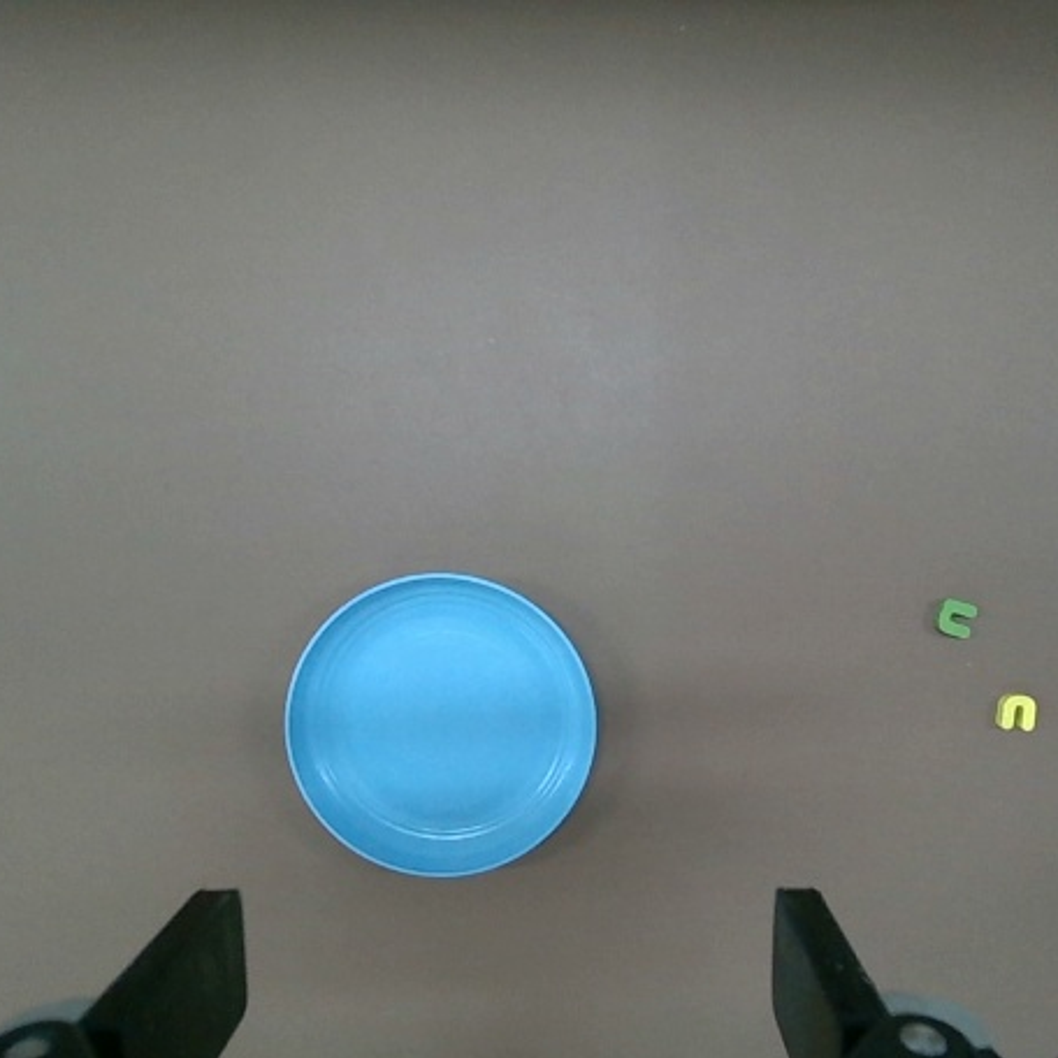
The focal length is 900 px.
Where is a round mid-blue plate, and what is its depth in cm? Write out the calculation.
Pixel: (439, 725)
Endpoints: (286, 725), (595, 725)
Apparent size = 595 - 286 = 309 px
True size ≈ 19.6 cm
Distance = focal length * true size / apparent size = 900 * 19.6 / 309 = 57.1 cm
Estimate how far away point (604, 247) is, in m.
0.576
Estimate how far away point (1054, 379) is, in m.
0.592
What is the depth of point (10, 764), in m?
0.588
